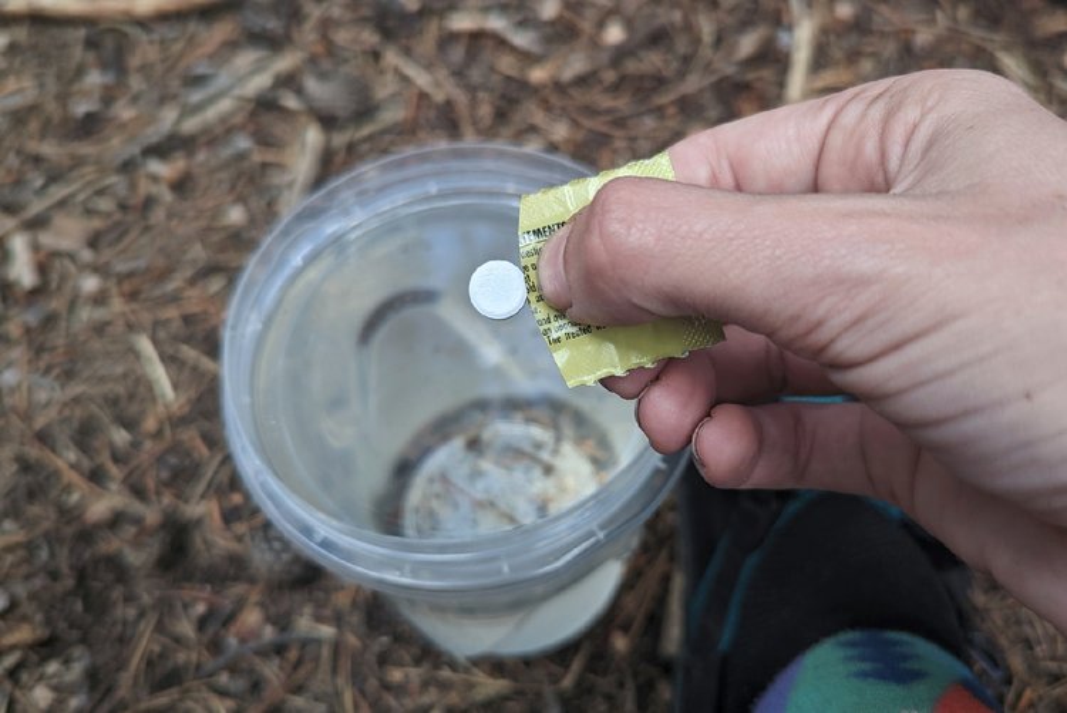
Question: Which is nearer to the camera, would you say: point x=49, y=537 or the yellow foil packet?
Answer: yellow foil packet

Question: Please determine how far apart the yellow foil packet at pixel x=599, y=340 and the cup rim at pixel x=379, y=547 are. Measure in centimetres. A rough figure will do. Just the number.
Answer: 7

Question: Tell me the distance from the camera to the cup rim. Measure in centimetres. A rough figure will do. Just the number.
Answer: 31

